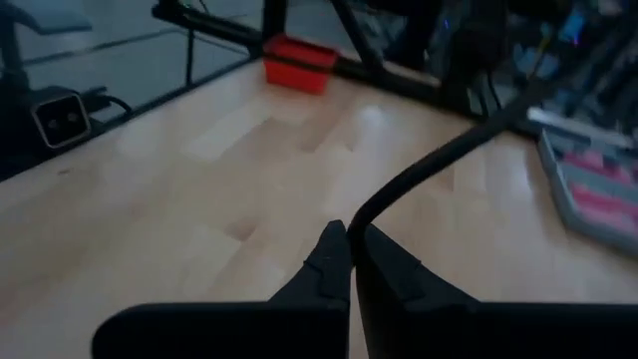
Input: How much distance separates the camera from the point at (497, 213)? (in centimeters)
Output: 36.5 centimeters
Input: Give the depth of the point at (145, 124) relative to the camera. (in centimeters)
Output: 36.6 centimeters
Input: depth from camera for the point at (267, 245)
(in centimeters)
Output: 26.5 centimeters
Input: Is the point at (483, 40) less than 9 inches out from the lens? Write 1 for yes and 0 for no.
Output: 0
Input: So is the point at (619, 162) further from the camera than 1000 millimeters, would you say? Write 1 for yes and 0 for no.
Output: 0
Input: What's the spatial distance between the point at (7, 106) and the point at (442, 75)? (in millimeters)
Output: 574 millimeters
